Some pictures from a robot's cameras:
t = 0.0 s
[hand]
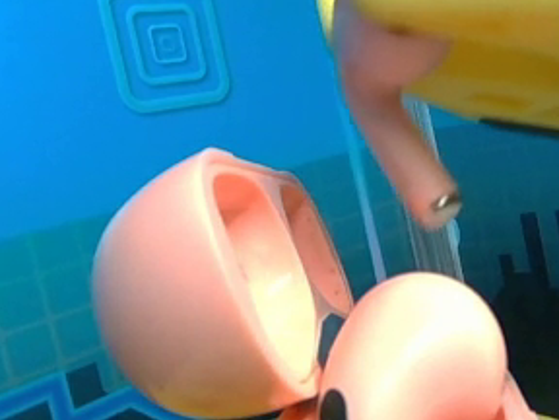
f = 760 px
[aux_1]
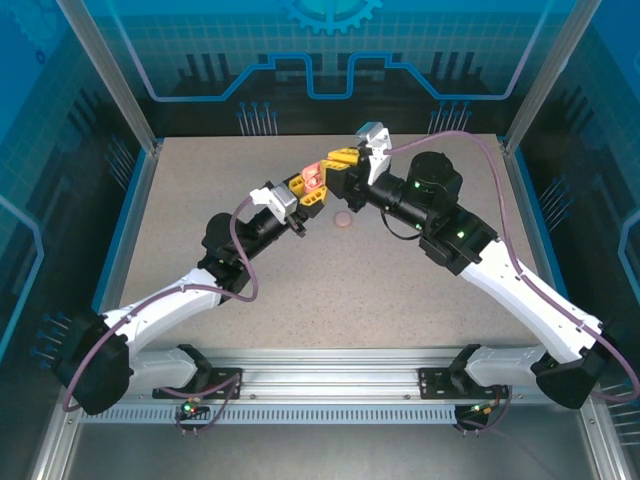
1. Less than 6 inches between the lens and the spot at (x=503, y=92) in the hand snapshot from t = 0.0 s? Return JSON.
{"result": true}
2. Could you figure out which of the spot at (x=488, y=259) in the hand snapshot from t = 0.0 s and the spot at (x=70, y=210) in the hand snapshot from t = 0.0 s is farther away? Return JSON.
{"result": "spot at (x=488, y=259) in the hand snapshot from t = 0.0 s"}
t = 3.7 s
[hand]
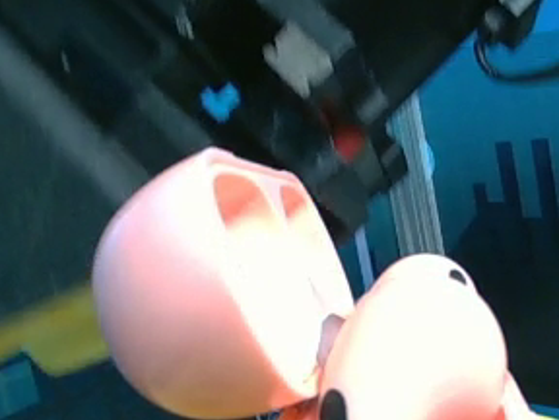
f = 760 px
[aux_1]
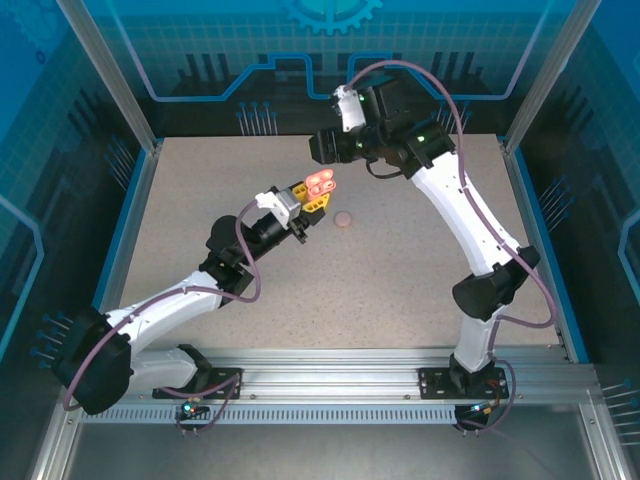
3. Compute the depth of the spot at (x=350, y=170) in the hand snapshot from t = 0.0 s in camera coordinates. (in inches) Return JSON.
{"result_in": 32.2}
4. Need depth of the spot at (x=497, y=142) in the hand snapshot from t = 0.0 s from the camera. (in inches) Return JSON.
{"result_in": 31.2}
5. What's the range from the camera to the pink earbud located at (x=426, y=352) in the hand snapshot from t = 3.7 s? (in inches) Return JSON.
{"result_in": 2.3}
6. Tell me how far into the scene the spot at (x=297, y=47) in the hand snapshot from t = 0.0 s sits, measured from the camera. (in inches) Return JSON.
{"result_in": 31.0}
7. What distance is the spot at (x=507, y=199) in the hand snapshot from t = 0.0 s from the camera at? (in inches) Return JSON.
{"result_in": 31.4}
